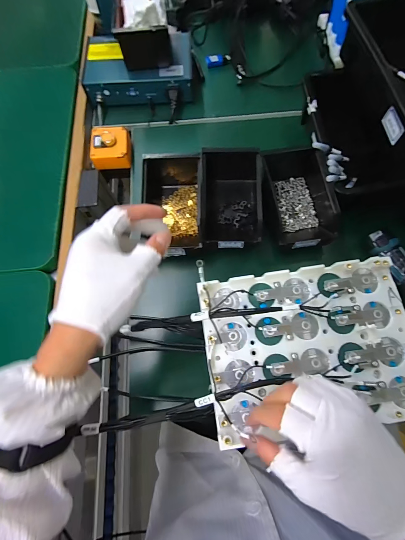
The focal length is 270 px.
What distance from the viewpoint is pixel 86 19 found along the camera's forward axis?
2.299 ft

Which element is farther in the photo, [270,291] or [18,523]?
[270,291]

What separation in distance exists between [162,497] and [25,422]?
461mm

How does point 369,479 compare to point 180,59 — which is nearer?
point 369,479

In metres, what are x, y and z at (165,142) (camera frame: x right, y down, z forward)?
(-0.080, -0.277, 0.610)

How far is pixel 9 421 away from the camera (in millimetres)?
184

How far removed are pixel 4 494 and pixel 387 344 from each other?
14.92 inches

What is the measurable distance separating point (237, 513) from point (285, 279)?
317 mm

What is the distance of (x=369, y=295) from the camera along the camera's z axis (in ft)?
1.017

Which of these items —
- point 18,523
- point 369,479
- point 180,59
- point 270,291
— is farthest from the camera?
point 180,59

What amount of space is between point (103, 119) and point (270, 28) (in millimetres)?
520

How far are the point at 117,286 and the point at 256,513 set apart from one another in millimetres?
345

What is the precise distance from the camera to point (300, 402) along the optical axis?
20.8 cm

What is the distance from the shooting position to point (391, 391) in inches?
10.62

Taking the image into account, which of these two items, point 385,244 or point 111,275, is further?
point 385,244

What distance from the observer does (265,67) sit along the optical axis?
79.1 cm

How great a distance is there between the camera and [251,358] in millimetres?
291

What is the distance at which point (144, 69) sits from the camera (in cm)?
60.4

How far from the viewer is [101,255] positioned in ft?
0.775

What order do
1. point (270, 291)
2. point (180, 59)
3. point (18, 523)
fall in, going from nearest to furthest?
point (18, 523)
point (270, 291)
point (180, 59)

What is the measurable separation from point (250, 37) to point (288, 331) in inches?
33.48

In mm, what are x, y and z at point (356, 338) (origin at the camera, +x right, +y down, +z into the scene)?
(174, 79, 292)

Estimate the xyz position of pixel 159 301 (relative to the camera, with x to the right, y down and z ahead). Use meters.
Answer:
(-0.079, 0.061, 0.501)
